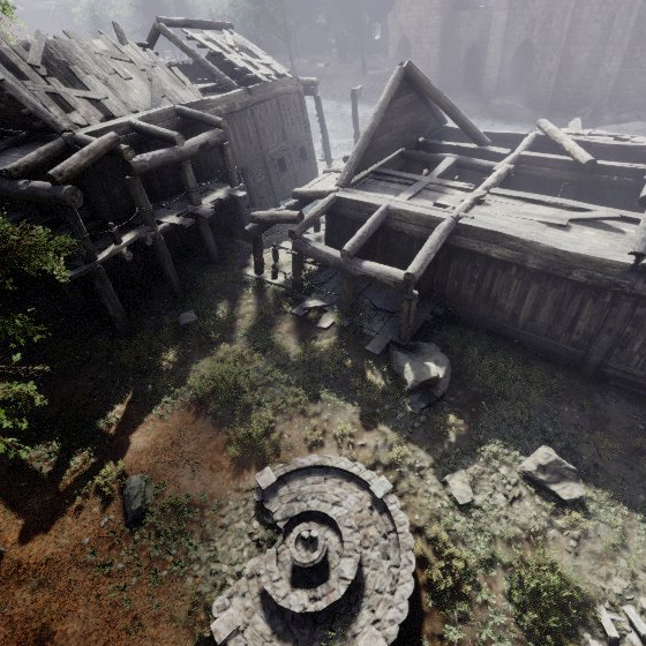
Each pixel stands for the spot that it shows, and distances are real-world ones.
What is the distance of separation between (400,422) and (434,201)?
24.1 feet

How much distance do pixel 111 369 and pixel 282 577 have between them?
8847 mm

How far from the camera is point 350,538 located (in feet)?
24.4

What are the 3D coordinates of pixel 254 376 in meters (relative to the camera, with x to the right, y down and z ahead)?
(-2.06, 1.62, 11.33)

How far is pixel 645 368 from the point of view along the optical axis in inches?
372

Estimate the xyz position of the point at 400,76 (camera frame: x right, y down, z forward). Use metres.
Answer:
(2.93, -9.22, 13.55)

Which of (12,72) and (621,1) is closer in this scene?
(12,72)

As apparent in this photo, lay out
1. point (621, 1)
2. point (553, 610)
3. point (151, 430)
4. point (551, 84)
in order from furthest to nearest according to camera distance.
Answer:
point (551, 84)
point (621, 1)
point (151, 430)
point (553, 610)

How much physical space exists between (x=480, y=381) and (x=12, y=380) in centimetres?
1475

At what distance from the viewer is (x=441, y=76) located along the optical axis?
119ft

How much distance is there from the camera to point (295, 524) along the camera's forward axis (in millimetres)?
7955

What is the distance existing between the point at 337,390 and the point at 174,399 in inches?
193

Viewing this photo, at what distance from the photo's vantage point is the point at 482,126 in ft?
105

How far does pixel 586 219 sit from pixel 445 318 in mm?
4924

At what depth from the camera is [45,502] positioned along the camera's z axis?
9460mm

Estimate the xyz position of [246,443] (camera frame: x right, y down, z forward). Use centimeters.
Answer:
(-201, 318, 992)

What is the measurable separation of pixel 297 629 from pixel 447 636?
275 centimetres

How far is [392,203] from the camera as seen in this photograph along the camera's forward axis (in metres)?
12.0

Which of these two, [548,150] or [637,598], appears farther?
[548,150]

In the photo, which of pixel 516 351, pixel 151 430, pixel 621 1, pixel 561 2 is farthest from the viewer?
pixel 561 2

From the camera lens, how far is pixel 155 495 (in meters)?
9.29

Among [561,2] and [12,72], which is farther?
[561,2]

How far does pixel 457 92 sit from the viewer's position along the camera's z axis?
1436 inches
